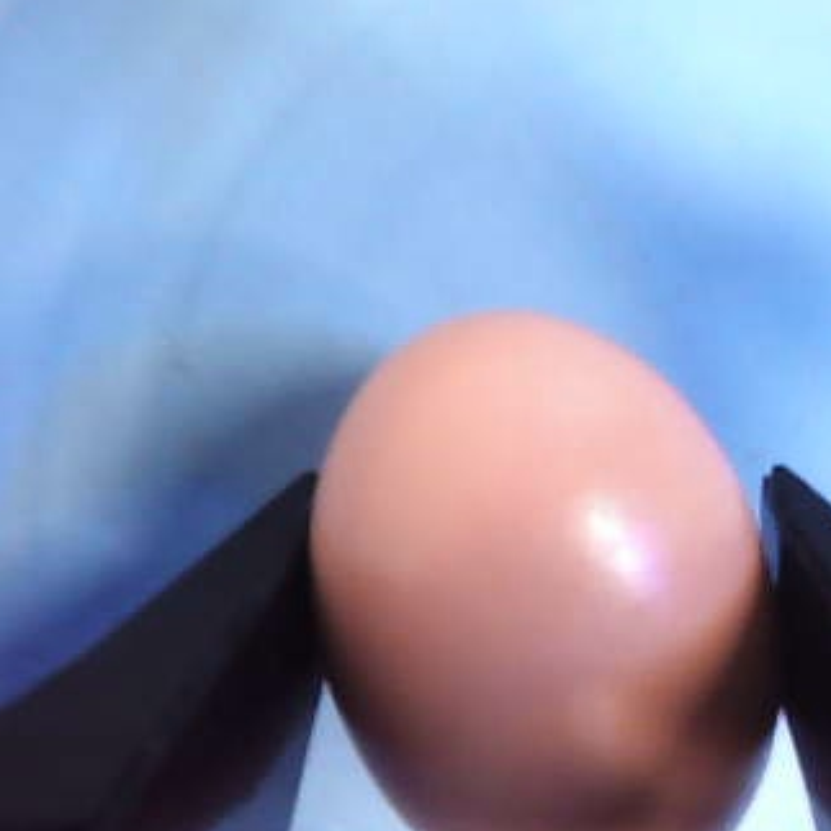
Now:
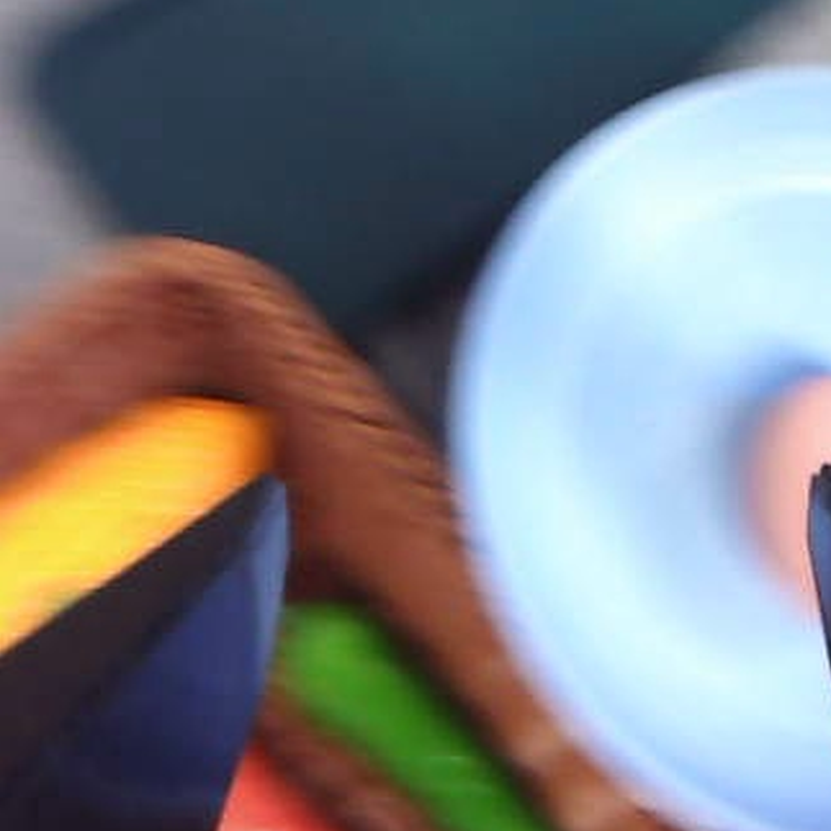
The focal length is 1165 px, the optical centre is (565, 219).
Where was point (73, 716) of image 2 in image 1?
on the gripper
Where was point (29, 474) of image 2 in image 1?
out of view
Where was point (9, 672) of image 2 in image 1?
on the gripper
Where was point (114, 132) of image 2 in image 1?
out of view
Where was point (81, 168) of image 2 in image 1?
out of view
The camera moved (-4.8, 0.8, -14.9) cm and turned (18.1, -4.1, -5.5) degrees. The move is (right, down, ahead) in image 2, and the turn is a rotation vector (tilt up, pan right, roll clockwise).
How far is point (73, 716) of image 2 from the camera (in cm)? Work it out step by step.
Match in image 1: it moves with the camera, so can't triangulate
Depth ~ 7.9 cm
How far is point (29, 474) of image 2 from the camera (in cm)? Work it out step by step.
Match in image 1: out of view, so can't triangulate
Depth ~ 33.6 cm
